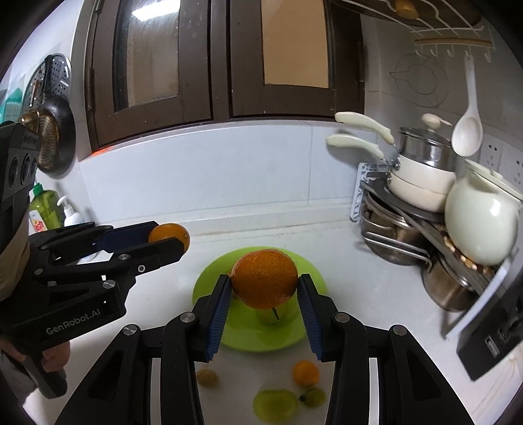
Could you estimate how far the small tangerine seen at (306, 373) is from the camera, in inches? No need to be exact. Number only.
8
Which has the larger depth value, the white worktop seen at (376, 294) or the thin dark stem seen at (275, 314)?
white worktop
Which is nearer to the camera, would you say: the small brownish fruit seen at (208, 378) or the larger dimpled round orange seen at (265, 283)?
larger dimpled round orange
